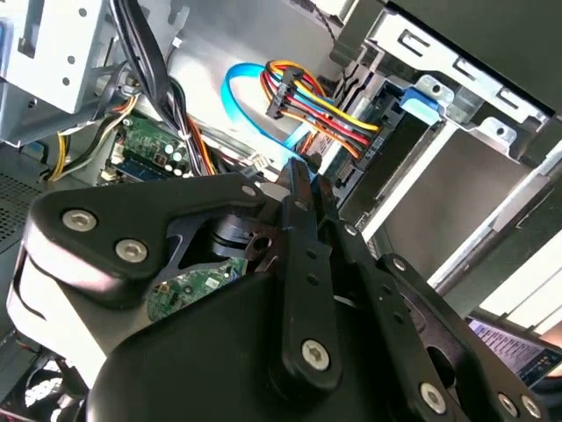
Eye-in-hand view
Is the spot at pixel [249, 55] at a shallower depth than the spot at pixel [477, 30]? no
Which one is less deep in the scene, the spot at pixel [398, 280] or the spot at pixel [87, 368]? spot at pixel [87, 368]
Can you tell me which is farther away, the spot at pixel [107, 209] or the spot at pixel [389, 222]? spot at pixel [389, 222]
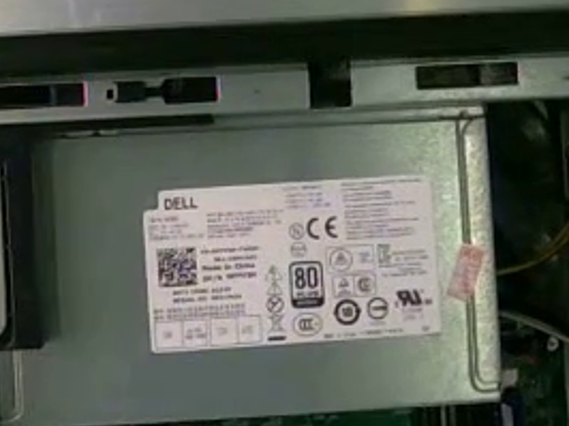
Can you tell me which is farther away, the spot at pixel [475, 268] or the spot at pixel [5, 260]? spot at pixel [475, 268]
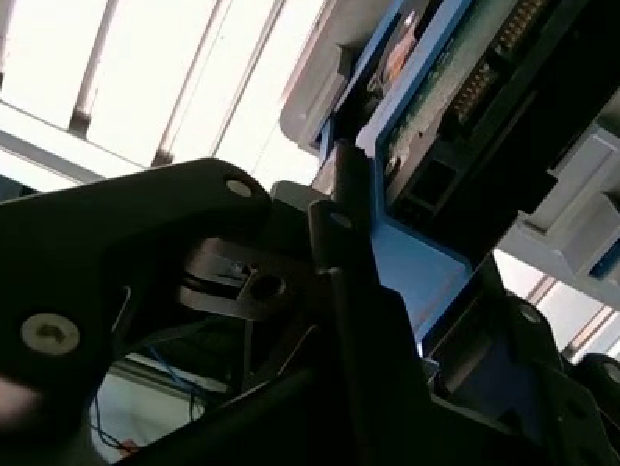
Can you tell me which is farther away, the spot at pixel [74, 164] or the spot at pixel [38, 235]? spot at pixel [74, 164]
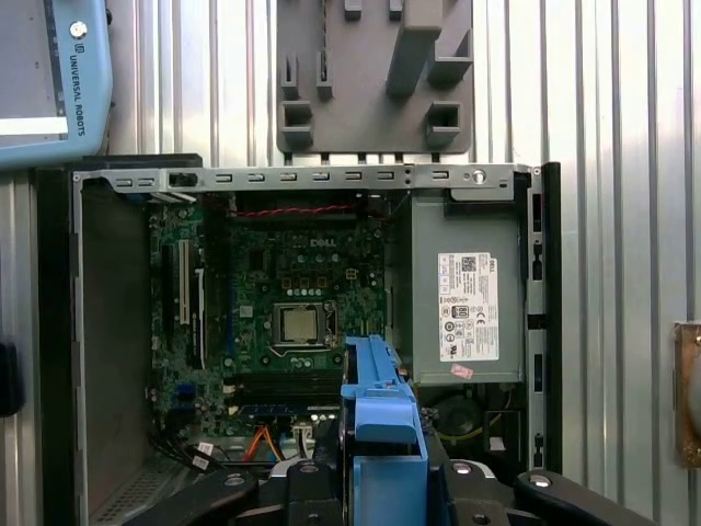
Can you tell me which is farther away, the spot at pixel [402, 489] or the spot at pixel [482, 309]? spot at pixel [482, 309]
